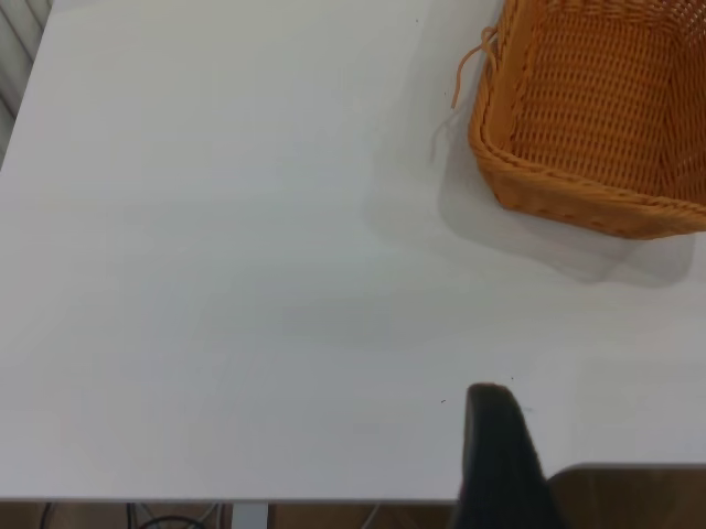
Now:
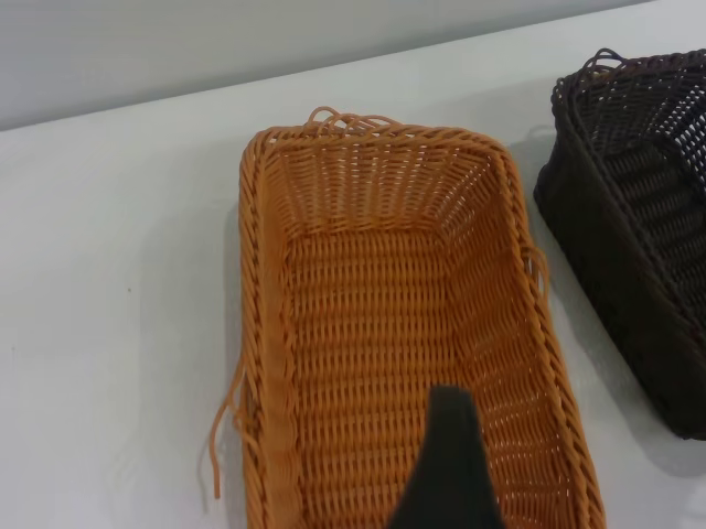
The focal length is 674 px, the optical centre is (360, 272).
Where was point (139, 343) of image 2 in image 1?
[417, 47]
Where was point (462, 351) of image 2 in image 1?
[671, 115]
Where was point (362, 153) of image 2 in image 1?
out of view
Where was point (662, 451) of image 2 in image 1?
out of view
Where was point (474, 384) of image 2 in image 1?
[675, 140]
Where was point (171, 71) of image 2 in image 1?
out of view
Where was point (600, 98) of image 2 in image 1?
out of view
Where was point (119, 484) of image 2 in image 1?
[380, 121]
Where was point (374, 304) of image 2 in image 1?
[604, 66]
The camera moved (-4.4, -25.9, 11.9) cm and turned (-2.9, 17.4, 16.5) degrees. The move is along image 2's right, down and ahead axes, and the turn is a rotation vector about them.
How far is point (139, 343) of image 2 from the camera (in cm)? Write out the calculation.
Same point in image 1: (417, 47)
Lens distortion: small
Without the rotation = (417, 47) rotated by (2.9, -17.4, -16.5) degrees = (135, 23)
Shift in y = 23 - 343 = -320 px
Pixels from centre = 23 - 272 = -249 px
Depth = (focal length * move down - pixels from centre * move ahead) / shift = (674 * (-25.9) - (-249) * 11.9) / (-320) = (-17456.6 - (-2963.1)) / (-320) = -14493.5 / (-320) = 45.3 cm
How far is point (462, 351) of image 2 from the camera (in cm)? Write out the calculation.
Same point in image 1: (671, 115)
Lens distortion: small
Without the rotation = (671, 115) rotated by (2.9, -17.4, -16.5) degrees = (396, 43)
Shift in y = 43 - 351 = -308 px
Pixels from centre = 43 - 272 = -229 px
Depth = (focal length * move down - pixels from centre * move ahead) / shift = (674 * (-25.9) - (-229) * 11.9) / (-308) = (-17456.6 - (-2725.1)) / (-308) = -14731.5 / (-308) = 47.8 cm
